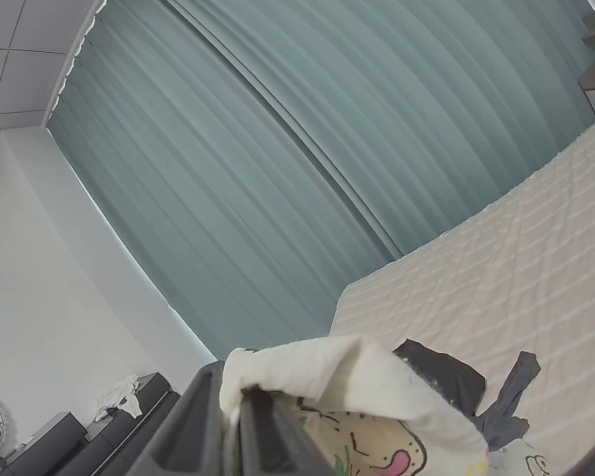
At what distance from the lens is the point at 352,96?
4.210 feet

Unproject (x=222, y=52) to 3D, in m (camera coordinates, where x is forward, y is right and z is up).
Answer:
(1.295, -0.363, 1.017)

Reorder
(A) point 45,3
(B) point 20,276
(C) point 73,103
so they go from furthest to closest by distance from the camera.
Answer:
(C) point 73,103
(B) point 20,276
(A) point 45,3

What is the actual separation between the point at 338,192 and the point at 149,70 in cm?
140.3

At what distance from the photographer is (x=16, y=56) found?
3.390 ft

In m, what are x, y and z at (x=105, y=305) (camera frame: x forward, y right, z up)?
(1.630, -1.318, -0.506)

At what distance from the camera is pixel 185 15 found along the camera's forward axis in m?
1.240

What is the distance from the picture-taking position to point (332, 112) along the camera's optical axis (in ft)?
4.358

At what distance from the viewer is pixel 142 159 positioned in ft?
5.465

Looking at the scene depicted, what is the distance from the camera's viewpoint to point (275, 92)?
4.400 ft

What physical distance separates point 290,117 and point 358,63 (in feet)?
1.418

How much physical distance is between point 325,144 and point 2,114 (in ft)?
8.200

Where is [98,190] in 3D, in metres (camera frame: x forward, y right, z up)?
(1.862, -1.600, 0.379)

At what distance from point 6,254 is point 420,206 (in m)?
2.782

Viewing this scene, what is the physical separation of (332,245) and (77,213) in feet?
6.269

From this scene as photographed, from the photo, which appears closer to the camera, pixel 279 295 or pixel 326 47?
pixel 326 47

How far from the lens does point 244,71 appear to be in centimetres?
132.0

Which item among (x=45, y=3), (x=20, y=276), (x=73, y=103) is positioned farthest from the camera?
(x=73, y=103)

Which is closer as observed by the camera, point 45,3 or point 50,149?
point 45,3

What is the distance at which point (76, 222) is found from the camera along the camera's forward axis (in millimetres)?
1689

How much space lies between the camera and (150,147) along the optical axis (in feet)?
5.314

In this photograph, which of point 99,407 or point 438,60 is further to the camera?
point 99,407

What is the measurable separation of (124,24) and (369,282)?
2192mm
